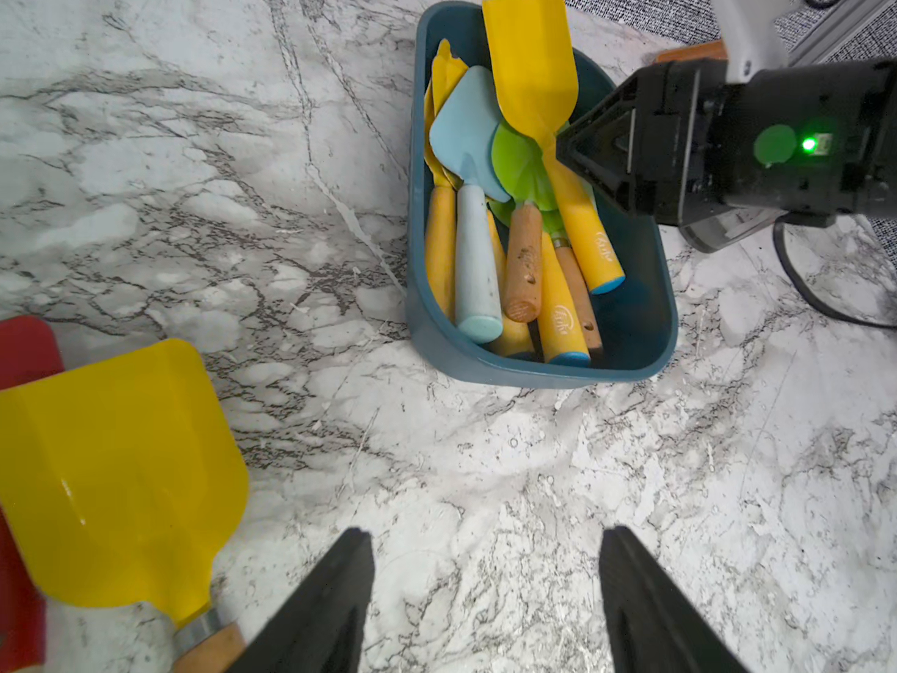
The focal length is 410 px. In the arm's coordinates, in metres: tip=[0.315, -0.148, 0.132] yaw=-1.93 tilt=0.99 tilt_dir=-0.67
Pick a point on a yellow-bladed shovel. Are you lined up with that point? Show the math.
Yellow-bladed shovel: pixel (115, 473)
Where the gripper would land if it went straight down: (375, 535)
Gap right in the image ≈ -0.103 m
Gap up in the image ≈ 0.021 m
Image right, in the arm's axes = (cos(yaw), sin(yaw)) = (cos(-1.93), sin(-1.93)) = (-0.352, -0.936)
Image up, in the arm's axes = (-sin(yaw), cos(yaw)) = (0.936, -0.352)
Move = gap right · image right + gap up · image up = -0.103 · (-0.352, -0.936) + 0.021 · (0.936, -0.352) = (0.056, 0.089) m
Goal = tip + move = (0.315, -0.148) + (0.056, 0.089) = (0.371, -0.059) m
Distance to move = √(0.056² + 0.089²) = 0.105 m
Lined up (within 0.02 m)? 0.105 ≥ 0.02, so no
